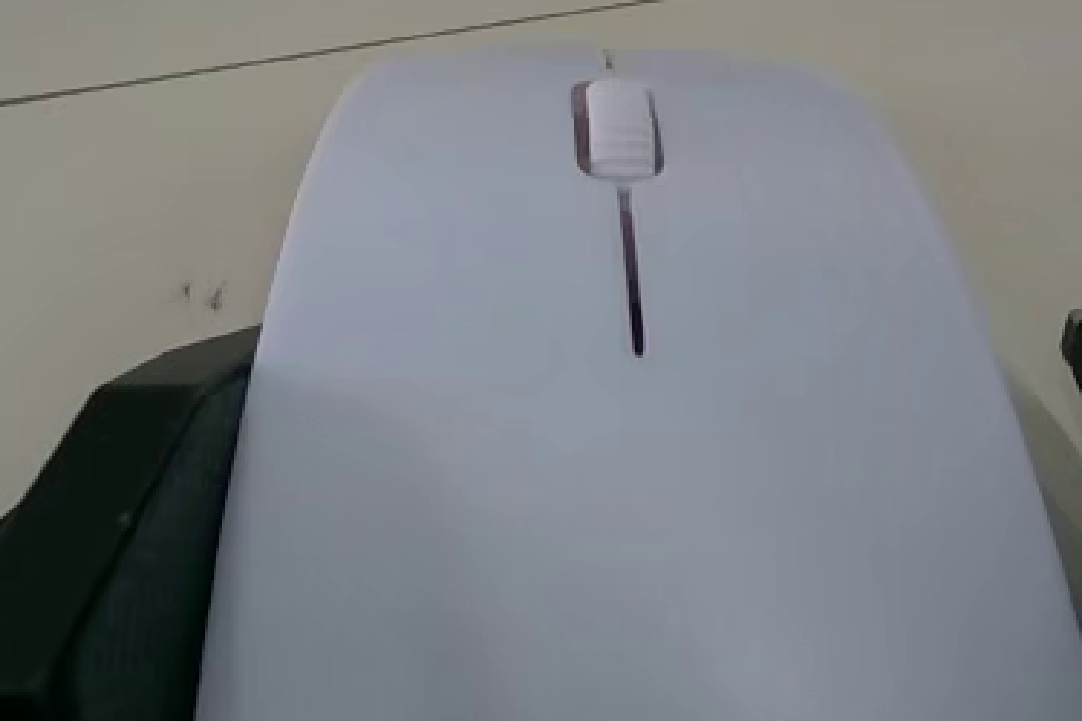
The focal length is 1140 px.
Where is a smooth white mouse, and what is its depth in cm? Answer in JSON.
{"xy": [641, 618], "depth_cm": 7.1}
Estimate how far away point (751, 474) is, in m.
0.079
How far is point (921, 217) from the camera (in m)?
0.099
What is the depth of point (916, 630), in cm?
7.2
